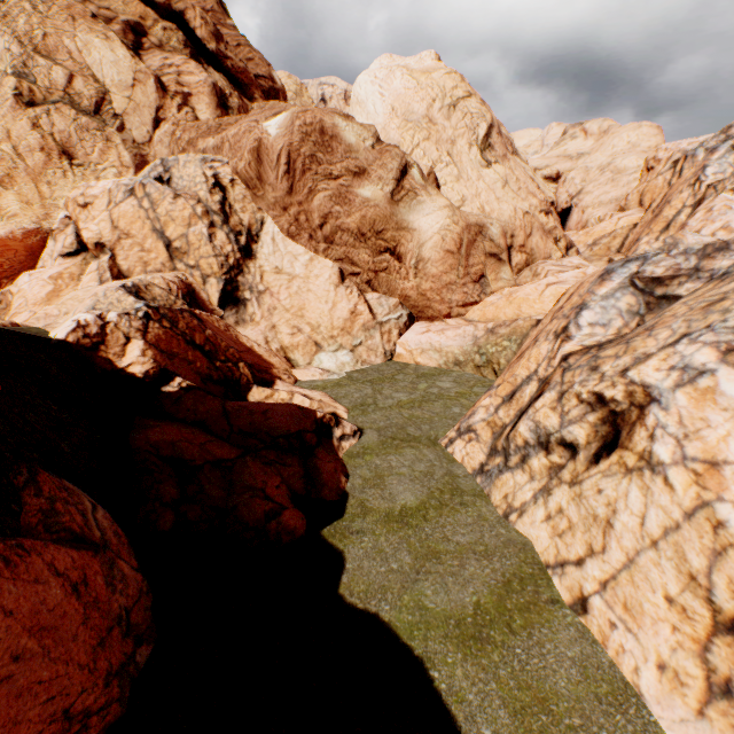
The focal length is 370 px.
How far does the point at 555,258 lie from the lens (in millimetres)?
28344

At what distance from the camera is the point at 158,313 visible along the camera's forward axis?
12.4 metres

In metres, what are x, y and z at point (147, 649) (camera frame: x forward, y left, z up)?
(5.59, 3.35, -4.31)

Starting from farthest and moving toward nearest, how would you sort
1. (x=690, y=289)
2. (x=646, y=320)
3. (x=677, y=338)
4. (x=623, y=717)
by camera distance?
1. (x=646, y=320)
2. (x=690, y=289)
3. (x=677, y=338)
4. (x=623, y=717)

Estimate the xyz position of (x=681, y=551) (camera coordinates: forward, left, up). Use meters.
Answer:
(5.81, -4.98, -2.91)

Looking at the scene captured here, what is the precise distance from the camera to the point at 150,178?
20.4m

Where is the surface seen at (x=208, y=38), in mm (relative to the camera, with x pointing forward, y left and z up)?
(32281, 13972, 28902)

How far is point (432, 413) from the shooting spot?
1530 cm

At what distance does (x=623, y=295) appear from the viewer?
32.4ft

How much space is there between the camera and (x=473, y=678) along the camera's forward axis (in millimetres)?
6004

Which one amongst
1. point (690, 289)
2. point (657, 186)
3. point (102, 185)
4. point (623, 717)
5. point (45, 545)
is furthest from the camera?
point (657, 186)

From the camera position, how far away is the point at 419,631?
6.69 metres

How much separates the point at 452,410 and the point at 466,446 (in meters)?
3.90

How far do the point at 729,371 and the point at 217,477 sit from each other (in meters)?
10.8

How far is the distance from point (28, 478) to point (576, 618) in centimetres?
986

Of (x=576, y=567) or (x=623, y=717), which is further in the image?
(x=576, y=567)

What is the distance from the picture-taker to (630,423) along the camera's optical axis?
7.16 meters

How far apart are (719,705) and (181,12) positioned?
158ft

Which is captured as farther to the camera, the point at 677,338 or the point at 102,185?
the point at 102,185

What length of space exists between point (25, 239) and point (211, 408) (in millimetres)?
22098

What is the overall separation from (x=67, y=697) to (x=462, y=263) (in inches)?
911

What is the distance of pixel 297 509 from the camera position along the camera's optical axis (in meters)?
9.29

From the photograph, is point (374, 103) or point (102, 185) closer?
point (102, 185)
